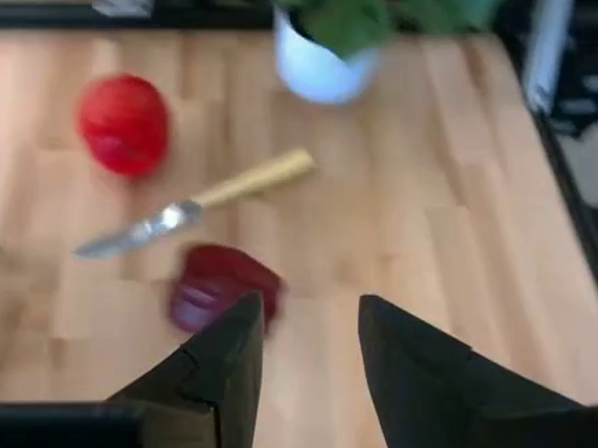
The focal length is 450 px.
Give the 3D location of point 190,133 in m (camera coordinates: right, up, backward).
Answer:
(-0.103, 0.085, -0.417)

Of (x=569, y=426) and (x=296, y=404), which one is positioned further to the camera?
(x=296, y=404)

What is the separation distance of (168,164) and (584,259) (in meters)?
0.383

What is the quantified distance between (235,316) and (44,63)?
1.498 feet

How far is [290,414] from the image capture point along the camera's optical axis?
1.052ft

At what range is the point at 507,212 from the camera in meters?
0.420

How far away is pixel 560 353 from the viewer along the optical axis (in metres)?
0.366

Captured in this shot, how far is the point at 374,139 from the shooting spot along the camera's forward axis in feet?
1.438

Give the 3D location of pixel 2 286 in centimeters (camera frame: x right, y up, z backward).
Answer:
(-23.4, -4.9, -33.3)

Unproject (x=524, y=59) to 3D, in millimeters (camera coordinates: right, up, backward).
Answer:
(246, 180, -503)

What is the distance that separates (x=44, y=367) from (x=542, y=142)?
1.630ft

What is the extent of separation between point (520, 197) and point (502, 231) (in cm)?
4.4

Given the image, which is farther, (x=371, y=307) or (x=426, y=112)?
(x=426, y=112)

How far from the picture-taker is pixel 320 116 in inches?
17.47

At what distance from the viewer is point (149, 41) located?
46.0 centimetres

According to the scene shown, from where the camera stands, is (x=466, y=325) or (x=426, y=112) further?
(x=426, y=112)

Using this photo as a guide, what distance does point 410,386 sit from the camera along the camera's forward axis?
0.077 m

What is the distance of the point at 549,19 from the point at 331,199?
0.968ft

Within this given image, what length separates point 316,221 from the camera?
0.392 metres

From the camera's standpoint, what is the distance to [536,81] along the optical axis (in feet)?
1.577

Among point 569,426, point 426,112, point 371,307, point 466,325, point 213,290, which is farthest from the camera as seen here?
point 426,112

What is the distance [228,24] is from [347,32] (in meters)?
0.219

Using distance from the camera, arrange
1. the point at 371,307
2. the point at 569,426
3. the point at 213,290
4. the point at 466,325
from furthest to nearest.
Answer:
1. the point at 466,325
2. the point at 213,290
3. the point at 371,307
4. the point at 569,426
